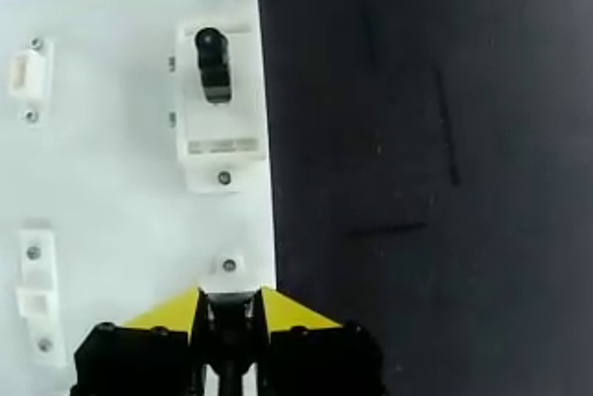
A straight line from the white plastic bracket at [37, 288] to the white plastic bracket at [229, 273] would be 0.078m long.
